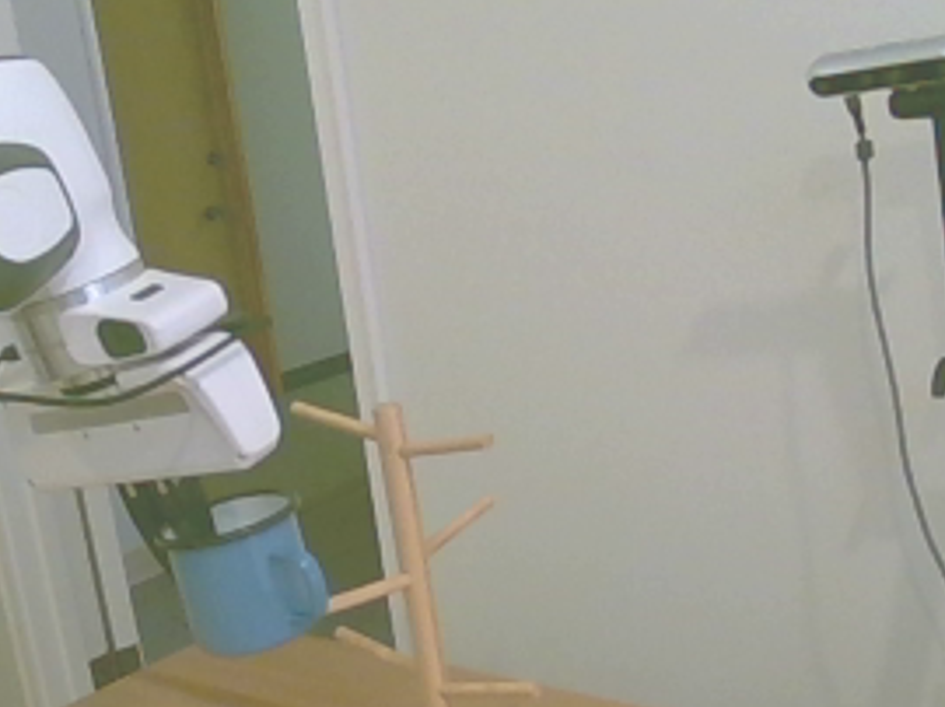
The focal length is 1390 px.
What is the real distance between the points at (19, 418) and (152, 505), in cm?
10.3
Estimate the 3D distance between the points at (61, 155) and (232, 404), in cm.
16.5
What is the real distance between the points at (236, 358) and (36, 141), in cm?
15.8
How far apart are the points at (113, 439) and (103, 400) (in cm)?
2.4
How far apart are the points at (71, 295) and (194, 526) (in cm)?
16.4
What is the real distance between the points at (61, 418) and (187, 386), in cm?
11.9
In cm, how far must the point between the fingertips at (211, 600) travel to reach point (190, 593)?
1.6
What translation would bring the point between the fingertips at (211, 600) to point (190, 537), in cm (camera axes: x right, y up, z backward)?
-0.7, 4.2, 3.5
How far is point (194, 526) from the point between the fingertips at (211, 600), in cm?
5.9
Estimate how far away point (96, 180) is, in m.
0.786
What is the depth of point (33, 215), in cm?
71.7
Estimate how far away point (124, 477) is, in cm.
86.1
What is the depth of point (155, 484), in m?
0.848
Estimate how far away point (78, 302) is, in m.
0.780
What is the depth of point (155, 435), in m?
0.817
